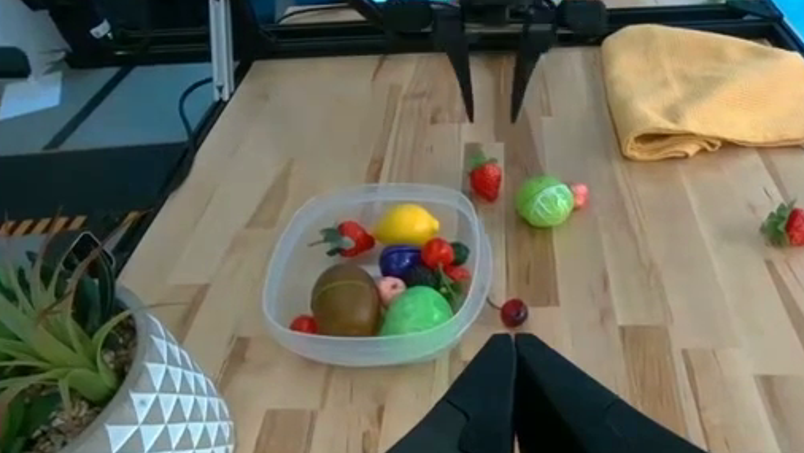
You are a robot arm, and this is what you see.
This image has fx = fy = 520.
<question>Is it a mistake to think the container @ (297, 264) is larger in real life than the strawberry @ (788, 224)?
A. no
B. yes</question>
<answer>A. no</answer>
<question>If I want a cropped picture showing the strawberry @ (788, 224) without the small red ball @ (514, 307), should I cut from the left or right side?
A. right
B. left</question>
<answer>B. left</answer>
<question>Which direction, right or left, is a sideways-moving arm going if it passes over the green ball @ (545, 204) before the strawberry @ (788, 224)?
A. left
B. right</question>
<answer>B. right</answer>
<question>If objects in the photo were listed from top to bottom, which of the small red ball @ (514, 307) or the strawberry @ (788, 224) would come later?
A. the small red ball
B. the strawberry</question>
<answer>A. the small red ball</answer>
